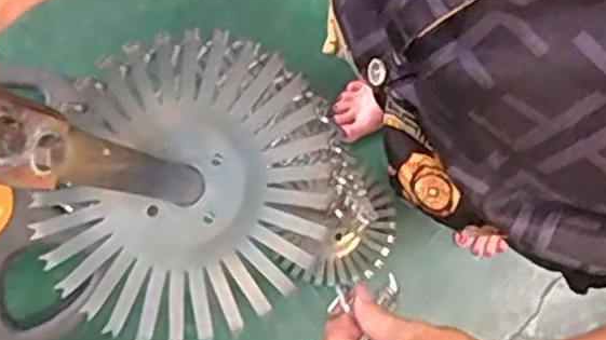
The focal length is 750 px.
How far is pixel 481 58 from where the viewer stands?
270 mm

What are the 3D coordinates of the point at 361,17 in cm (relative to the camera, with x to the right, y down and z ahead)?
(3.0, -7.8, 37.8)

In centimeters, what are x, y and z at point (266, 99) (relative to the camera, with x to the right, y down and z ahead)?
(-2.5, -4.9, 51.5)

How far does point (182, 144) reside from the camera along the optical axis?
520 mm

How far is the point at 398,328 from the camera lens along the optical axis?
44.8cm

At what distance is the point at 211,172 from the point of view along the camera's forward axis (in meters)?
0.523

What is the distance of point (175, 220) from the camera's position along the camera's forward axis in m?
0.512

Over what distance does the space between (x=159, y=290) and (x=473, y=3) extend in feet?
1.071

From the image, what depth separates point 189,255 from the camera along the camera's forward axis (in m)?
0.505

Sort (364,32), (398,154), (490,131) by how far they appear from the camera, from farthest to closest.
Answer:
(398,154) > (364,32) > (490,131)

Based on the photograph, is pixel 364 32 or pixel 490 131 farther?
pixel 364 32

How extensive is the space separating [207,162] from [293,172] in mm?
65

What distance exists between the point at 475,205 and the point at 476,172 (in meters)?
0.020

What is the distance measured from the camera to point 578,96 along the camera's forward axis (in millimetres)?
251

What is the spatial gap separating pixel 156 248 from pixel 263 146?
0.323 feet

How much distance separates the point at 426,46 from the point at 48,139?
0.520ft

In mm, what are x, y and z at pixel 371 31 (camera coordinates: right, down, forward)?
(34, -70, 372)

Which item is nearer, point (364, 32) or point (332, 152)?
point (364, 32)

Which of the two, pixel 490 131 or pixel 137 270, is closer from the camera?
pixel 490 131

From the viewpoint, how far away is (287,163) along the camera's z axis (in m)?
0.503

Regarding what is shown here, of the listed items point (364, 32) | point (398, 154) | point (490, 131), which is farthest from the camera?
point (398, 154)

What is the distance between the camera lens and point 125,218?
0.516m

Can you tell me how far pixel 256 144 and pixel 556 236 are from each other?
213 mm
